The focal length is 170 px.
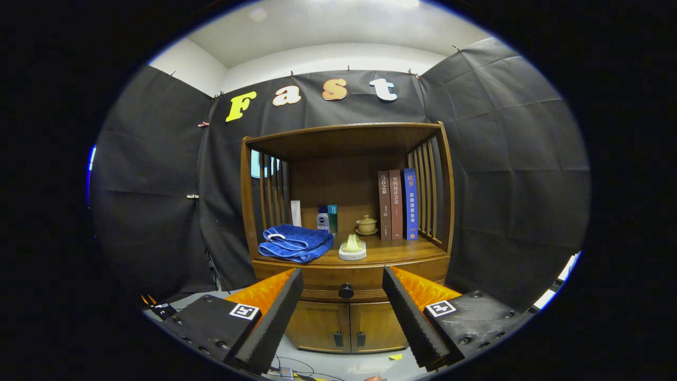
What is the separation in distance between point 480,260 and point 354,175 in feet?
3.04

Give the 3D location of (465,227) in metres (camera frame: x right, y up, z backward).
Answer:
(0.755, -0.214, -0.858)

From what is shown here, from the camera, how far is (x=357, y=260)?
41.8 cm

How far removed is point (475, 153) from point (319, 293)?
1078 millimetres

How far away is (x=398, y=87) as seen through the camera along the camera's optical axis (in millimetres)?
1091

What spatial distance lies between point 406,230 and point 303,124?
3.354 feet

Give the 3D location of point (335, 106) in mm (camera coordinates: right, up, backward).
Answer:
(-55, 759, -1092)

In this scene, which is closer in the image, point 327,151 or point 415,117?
point 327,151

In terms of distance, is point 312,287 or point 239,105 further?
point 239,105

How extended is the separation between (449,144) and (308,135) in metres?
0.97

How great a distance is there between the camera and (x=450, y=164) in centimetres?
37.2

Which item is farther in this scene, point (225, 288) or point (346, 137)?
point (225, 288)

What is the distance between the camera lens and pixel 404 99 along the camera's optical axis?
3.557ft

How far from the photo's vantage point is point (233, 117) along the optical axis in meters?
1.07

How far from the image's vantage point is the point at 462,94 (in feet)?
2.41

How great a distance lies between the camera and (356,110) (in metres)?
1.09

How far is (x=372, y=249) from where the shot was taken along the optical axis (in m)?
0.49

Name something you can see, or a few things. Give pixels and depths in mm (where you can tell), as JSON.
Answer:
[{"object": "small lidded ceramic cup", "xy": [367, 225], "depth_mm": 634}, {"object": "brown wooden cabinet", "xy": [347, 232]}, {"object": "folded blue towel", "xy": [295, 243], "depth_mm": 450}, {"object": "round-knobbed drawer", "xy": [347, 290], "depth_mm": 359}]
